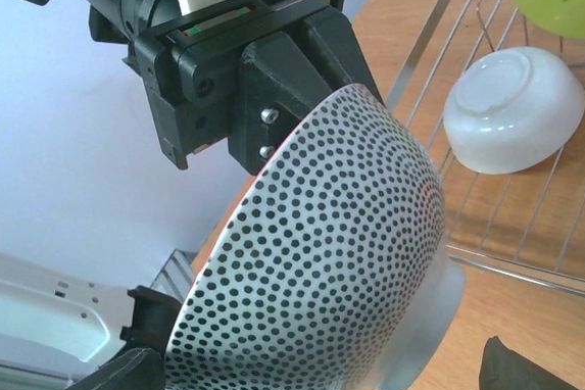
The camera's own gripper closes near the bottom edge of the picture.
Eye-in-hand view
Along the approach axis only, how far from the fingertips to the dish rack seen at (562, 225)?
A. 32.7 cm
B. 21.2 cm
B

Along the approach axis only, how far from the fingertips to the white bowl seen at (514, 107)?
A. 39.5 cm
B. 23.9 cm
B

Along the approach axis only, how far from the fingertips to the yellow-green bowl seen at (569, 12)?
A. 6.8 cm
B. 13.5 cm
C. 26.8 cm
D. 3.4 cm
C

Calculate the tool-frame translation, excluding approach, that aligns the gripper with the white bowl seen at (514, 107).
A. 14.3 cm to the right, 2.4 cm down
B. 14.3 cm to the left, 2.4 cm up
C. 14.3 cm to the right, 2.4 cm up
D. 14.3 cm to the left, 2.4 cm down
C

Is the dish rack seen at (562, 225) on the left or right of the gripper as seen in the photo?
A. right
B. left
A

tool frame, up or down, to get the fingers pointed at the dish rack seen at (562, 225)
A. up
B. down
B

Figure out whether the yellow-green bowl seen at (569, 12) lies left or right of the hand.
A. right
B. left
A

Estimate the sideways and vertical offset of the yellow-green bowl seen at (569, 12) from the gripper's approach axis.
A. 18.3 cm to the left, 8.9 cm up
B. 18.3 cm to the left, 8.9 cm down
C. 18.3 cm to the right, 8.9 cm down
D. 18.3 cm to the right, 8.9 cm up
D

